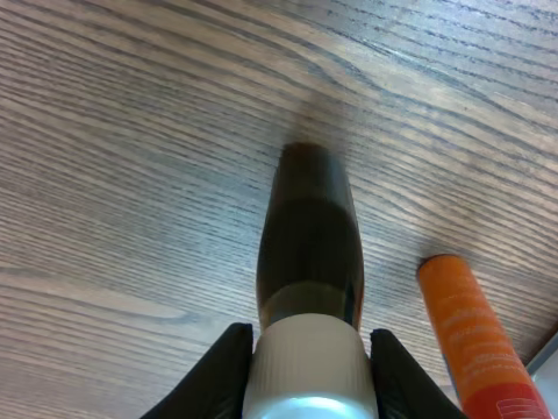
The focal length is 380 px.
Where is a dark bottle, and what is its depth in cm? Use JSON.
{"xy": [309, 268], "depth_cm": 10.0}
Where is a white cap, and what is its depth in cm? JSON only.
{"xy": [309, 376], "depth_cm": 7.0}
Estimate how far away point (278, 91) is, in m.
0.15
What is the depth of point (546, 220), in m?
0.18
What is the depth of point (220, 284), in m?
0.20
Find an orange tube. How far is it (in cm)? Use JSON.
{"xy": [498, 391], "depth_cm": 12.8}
